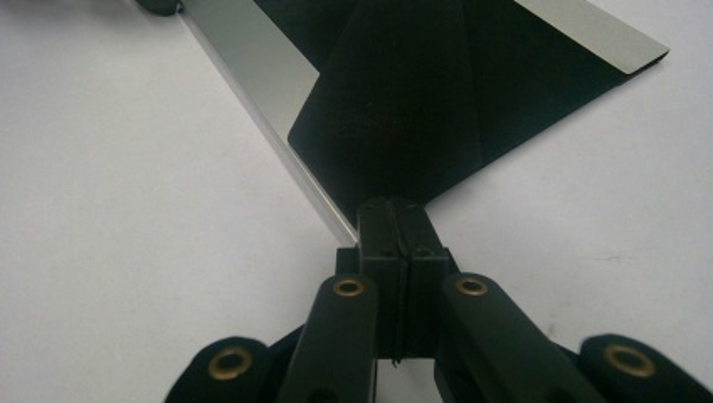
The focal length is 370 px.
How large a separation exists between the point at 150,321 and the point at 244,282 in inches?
1.09

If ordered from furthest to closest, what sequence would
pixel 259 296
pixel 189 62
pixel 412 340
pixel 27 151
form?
pixel 189 62
pixel 27 151
pixel 259 296
pixel 412 340

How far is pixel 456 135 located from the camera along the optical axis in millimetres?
133

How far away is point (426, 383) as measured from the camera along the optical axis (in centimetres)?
7.9

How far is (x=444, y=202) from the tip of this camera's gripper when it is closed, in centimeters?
2.4

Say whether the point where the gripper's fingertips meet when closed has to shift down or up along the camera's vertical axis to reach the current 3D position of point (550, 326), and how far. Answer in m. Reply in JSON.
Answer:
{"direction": "down", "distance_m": 0.029}

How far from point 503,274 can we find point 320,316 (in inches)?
2.79

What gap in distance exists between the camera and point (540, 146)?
0.135 metres

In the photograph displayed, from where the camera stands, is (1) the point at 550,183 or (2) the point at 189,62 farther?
(2) the point at 189,62

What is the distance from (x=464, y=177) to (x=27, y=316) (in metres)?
0.141

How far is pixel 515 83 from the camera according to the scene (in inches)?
5.90

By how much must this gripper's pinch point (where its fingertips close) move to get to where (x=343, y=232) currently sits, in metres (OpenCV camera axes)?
(-0.013, 0.003, 0.003)

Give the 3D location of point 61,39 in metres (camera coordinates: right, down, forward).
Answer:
(-0.135, -0.074, 0.167)

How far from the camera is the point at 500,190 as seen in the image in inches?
4.93

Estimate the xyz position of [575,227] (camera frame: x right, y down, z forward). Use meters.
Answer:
(0.072, 0.009, 0.118)

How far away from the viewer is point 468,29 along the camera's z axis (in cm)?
16.5

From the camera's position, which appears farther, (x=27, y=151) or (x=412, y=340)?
(x=27, y=151)

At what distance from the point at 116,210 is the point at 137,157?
22 millimetres

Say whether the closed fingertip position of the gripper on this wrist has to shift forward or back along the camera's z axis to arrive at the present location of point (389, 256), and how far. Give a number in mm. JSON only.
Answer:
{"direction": "back", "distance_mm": 37}

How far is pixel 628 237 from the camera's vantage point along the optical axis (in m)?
0.117

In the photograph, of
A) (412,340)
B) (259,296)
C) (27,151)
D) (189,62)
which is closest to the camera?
(412,340)

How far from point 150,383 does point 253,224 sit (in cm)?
5.1

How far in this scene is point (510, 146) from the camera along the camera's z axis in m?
0.134

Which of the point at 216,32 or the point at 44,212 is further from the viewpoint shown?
the point at 216,32

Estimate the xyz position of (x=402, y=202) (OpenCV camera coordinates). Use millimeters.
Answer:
(12, 0, 96)

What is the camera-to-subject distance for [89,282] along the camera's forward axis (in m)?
0.109

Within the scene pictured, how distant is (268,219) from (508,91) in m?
0.107
